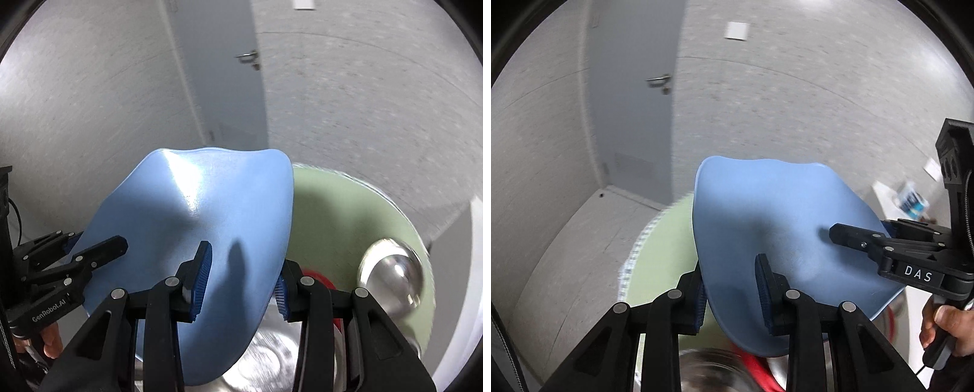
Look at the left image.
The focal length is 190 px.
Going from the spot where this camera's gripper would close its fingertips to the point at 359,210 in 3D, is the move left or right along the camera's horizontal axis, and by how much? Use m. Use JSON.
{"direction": "right", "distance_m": 0.222}

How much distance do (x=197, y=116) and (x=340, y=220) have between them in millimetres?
1697

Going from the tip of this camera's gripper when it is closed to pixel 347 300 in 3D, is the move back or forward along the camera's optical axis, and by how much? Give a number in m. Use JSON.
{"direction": "back", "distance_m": 0.066}

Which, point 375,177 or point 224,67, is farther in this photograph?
point 224,67

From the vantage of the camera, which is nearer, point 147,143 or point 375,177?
point 375,177

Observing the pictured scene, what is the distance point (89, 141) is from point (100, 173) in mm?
321

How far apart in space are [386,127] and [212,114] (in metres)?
1.334

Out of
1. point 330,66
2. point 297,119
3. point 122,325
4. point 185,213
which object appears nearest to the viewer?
point 122,325

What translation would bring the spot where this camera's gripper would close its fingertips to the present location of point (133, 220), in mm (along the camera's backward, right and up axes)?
(-47, -113, 15)

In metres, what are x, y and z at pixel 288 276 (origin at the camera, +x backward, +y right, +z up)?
(-0.082, 0.024, -0.037)

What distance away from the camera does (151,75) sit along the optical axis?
1.163 meters

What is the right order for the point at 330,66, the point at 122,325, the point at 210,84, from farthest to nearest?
the point at 210,84 > the point at 330,66 > the point at 122,325

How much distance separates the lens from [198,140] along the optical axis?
1867 millimetres

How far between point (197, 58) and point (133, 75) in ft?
1.762

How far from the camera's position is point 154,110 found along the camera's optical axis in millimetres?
1369

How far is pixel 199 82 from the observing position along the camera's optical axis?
1.276 metres

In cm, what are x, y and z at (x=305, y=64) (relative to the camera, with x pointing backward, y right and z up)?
(-59.9, 28.6, 57.6)

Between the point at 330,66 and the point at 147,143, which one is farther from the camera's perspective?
the point at 147,143

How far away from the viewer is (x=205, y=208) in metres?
0.174

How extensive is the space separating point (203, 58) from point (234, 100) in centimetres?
42.4

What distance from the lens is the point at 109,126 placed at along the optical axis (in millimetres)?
1168

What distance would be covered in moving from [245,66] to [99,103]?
1.130 m

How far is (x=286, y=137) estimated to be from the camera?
993mm

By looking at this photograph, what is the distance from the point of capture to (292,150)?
102.5cm

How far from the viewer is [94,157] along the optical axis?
3.924ft

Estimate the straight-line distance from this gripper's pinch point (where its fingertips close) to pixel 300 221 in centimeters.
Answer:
20.9

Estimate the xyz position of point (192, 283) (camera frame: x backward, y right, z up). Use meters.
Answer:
(-0.074, -0.020, -0.037)
